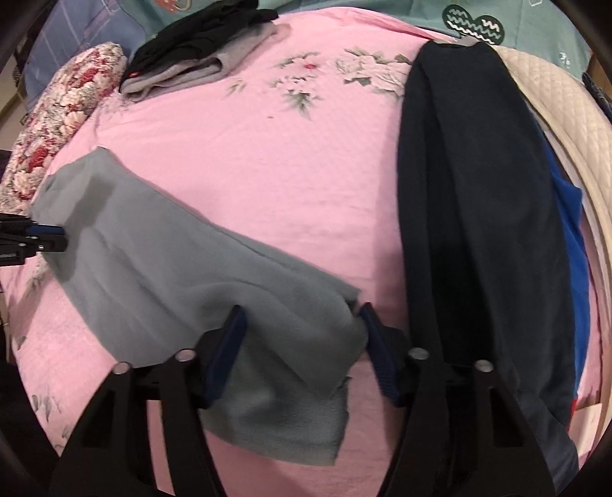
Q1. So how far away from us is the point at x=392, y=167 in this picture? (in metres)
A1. Maybe 0.173 metres.

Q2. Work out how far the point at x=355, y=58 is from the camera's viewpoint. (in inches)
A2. That's 10.0 inches.

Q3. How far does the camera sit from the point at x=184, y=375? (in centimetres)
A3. It's 6.2 centimetres away.

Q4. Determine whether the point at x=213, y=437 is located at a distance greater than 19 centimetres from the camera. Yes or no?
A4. No.

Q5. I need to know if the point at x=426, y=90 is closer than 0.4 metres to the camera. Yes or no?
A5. Yes.

